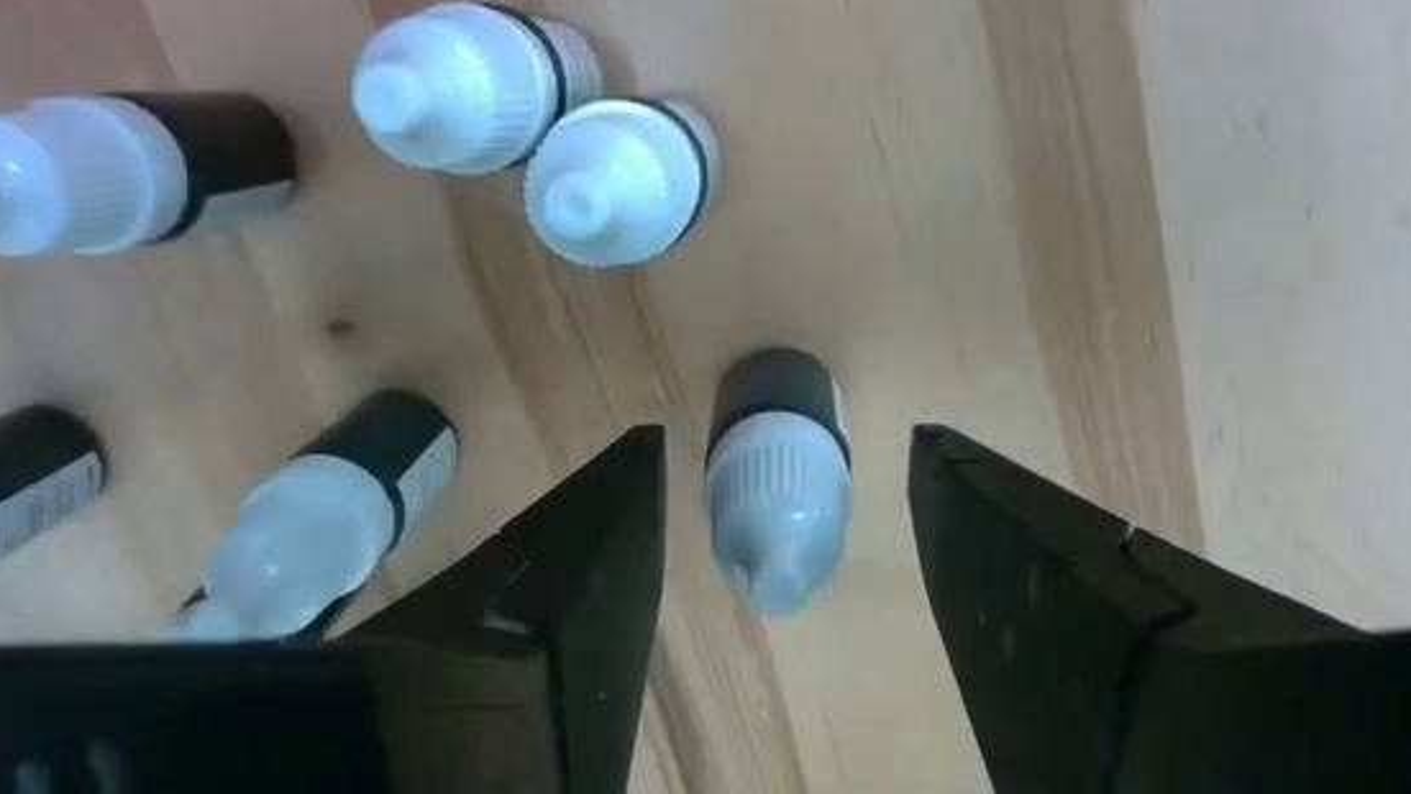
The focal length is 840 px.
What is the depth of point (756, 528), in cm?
8.9
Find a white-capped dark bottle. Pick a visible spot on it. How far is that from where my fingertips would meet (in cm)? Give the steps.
Where the fingertips would meet: at (806, 471), depth: about 10.9 cm
White-capped dark bottle: at (83, 175), depth: about 8.6 cm
Forward = object depth - fingertip depth = 8.6 - 10.9 = -2.3 cm
Right of the fingertips: about -7.8 cm
Down from the fingertips: about -3.5 cm
Distance = sqrt(forward^2 + right^2 + down^2) = sqrt((-2.3)^2 + (-7.8)^2 + (-3.5)^2) = 8.9 cm
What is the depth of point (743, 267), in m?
0.123
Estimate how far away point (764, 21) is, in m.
0.113
